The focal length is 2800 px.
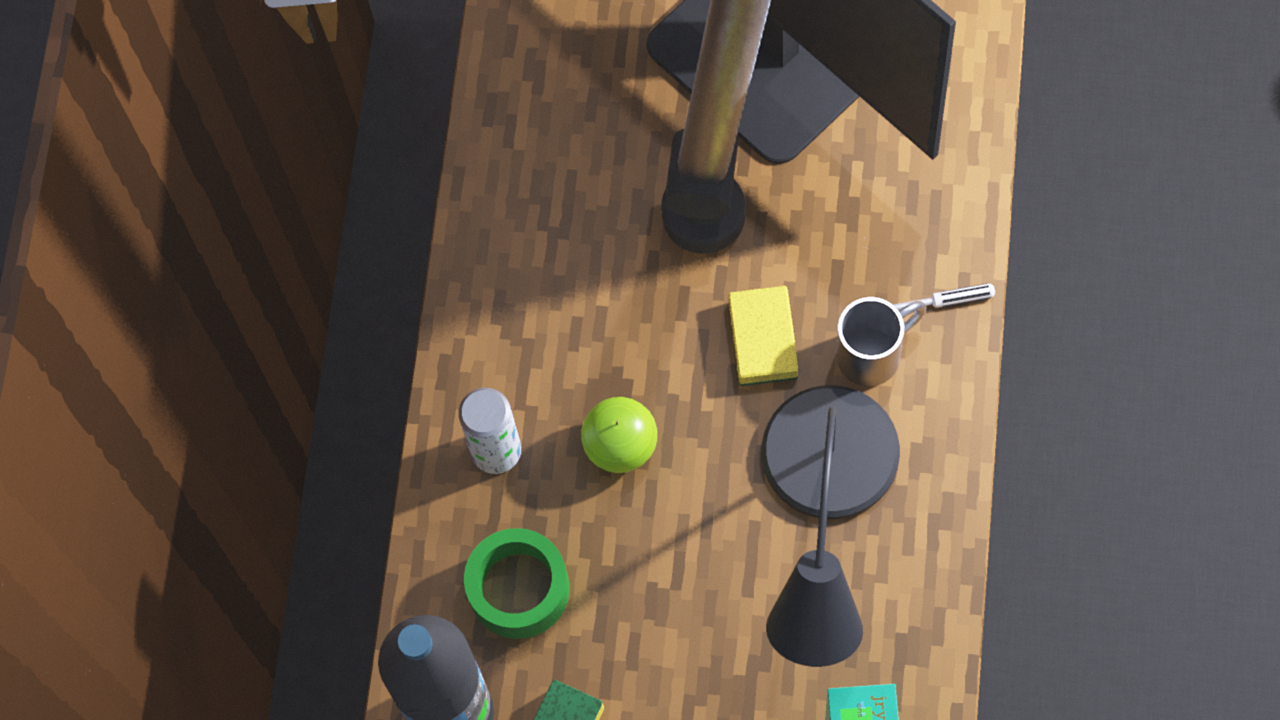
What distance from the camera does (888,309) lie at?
2909 millimetres

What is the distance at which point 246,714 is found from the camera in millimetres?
3610

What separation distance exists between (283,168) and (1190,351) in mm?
1274

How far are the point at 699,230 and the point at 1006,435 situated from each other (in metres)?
0.981

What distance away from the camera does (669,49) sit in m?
3.095

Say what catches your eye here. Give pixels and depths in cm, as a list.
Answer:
- sponge (763,336): 295.6 cm
- mug (873,339): 297.7 cm

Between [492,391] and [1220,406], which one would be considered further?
[1220,406]

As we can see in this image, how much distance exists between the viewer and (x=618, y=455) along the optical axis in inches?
113.66

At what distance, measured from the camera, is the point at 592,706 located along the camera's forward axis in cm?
283.2

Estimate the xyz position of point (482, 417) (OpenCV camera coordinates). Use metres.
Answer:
(-0.159, 0.058, 2.831)

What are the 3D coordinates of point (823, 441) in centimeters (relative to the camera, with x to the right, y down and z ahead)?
(19.2, 8.5, 292.7)

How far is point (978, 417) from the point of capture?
2.947 m

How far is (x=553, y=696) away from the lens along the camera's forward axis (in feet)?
9.308

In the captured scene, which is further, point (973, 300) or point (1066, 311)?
point (1066, 311)

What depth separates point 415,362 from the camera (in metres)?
2.997

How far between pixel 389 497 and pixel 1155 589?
104.8 centimetres

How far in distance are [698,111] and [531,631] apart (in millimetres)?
565

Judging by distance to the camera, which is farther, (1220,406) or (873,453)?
(1220,406)
